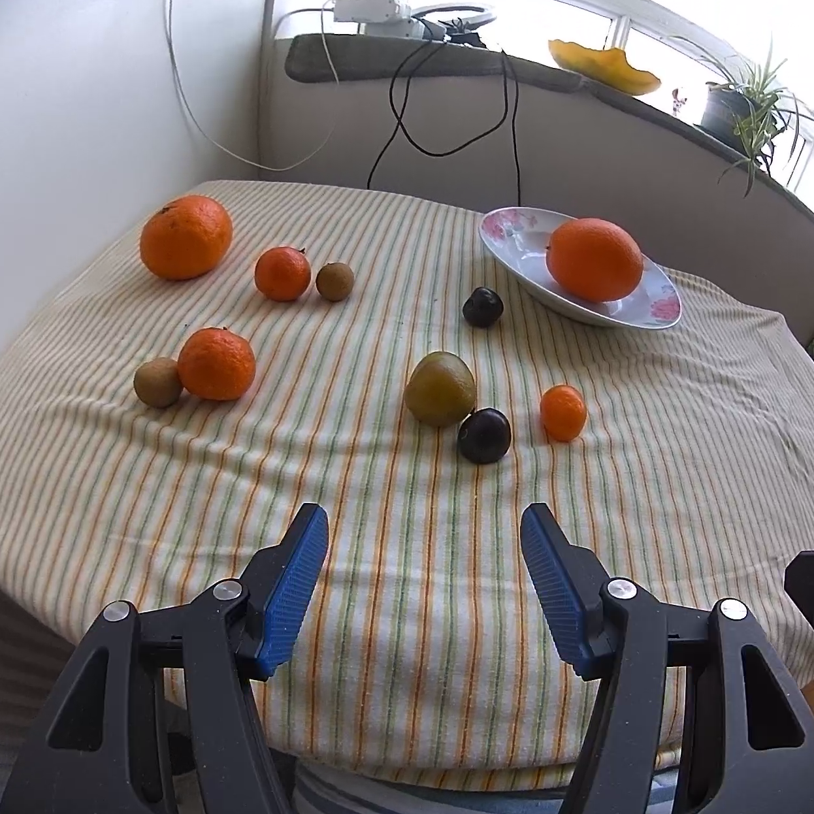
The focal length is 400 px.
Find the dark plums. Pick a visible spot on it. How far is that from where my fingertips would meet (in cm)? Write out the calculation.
Where the fingertips would meet: pixel (423, 513), depth ≈ 13.1 cm
Dark plums: pixel (483, 434), depth ≈ 17.4 cm
Forward = object depth - fingertip depth = 17.4 - 13.1 = 4.3 cm
Right of the fingertips ≈ 2.6 cm
Down from the fingertips ≈ -2.4 cm
Total distance = √(forward² + right² + down²) = √(4.3² + 2.6² + (-2.4)²) = 5.6 cm
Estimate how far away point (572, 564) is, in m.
0.085
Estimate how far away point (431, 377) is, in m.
0.181
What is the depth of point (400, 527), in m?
0.156
